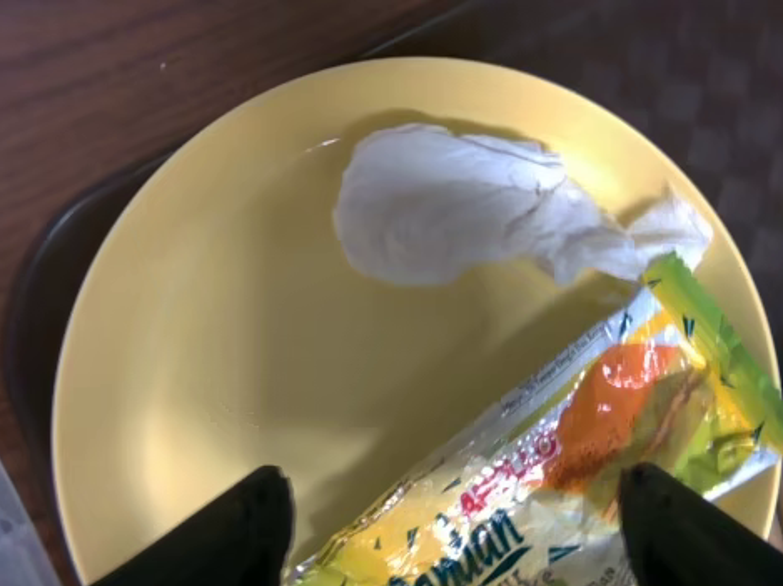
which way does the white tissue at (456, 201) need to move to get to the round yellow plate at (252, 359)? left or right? left
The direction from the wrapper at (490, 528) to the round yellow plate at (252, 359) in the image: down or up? up
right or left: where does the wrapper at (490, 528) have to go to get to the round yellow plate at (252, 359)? left
